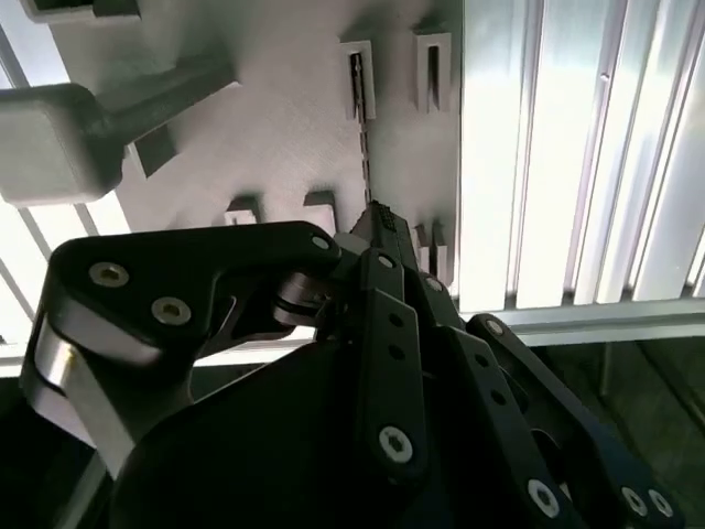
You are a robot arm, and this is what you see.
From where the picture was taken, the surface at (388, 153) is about 248 millimetres away.
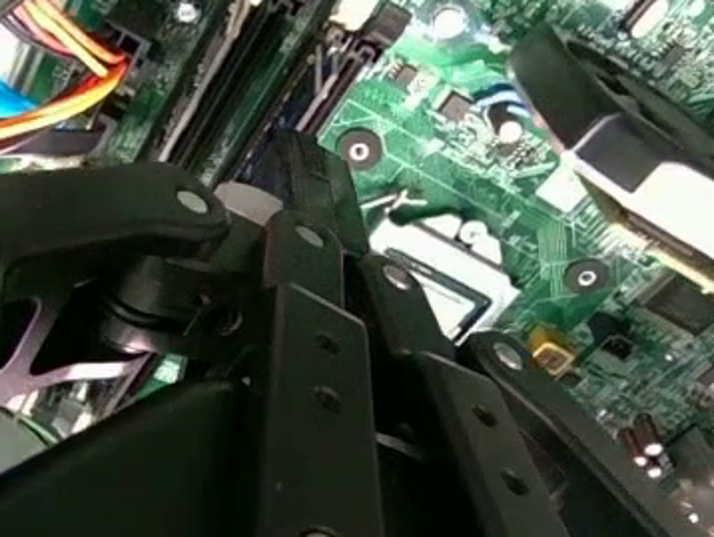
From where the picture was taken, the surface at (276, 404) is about 81 millimetres away.
